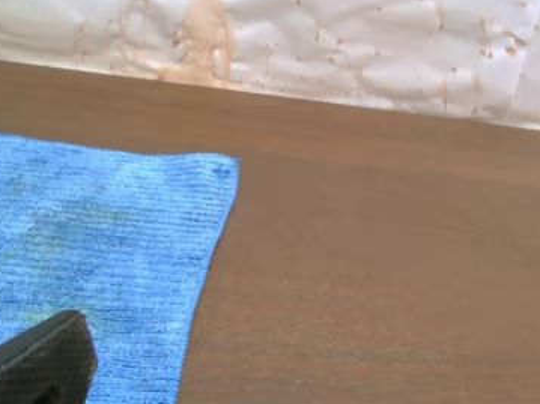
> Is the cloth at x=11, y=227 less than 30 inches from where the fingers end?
yep
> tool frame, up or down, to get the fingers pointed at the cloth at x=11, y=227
down
